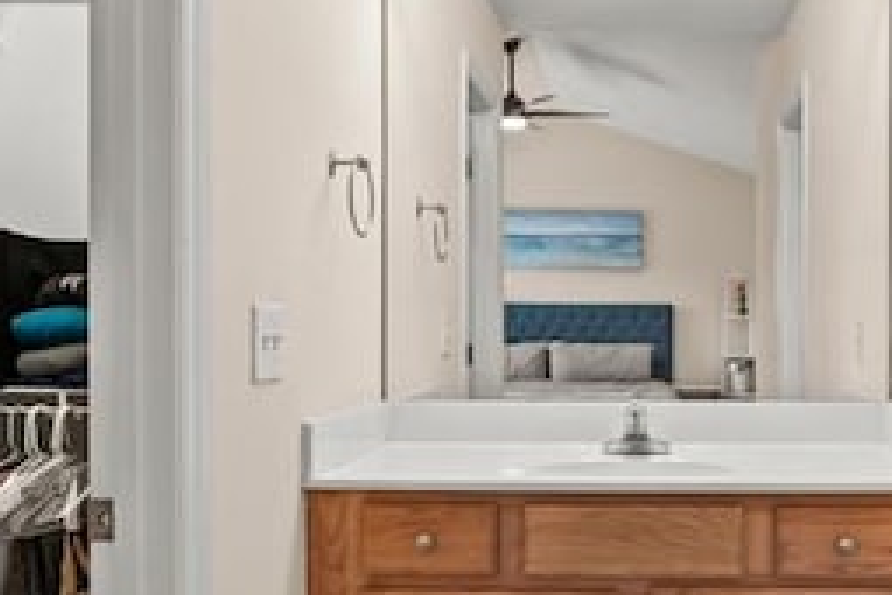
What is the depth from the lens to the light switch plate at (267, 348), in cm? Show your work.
Edges: (267, 301), (267, 384)
Real size parallel to the image plane ~ 13.2 cm
Size in pixels = 384 - 301 = 83 px
Focal length ~ 1410 px
Distance from the camera = focal length * real size / size in pixels = 1410 * 13.2 / 83 = 224.2 cm
